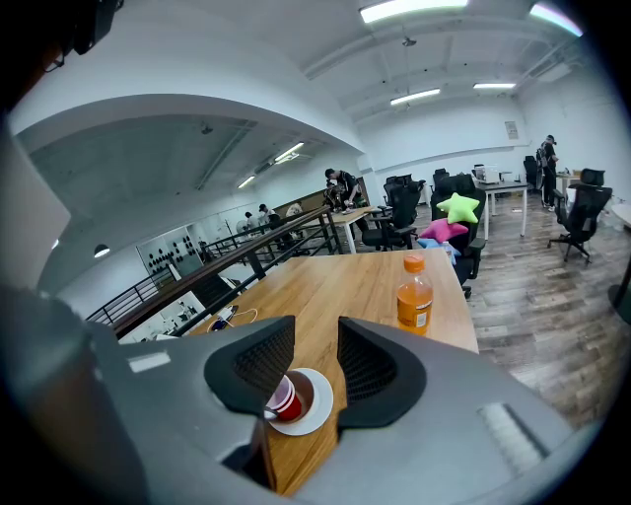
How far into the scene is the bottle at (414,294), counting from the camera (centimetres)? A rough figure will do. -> 19 cm
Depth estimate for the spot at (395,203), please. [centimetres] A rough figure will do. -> 204 cm
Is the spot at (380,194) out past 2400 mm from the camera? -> yes
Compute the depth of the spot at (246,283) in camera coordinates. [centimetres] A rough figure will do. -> 94 cm
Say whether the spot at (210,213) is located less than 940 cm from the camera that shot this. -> yes
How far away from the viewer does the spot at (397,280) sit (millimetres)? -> 512 mm
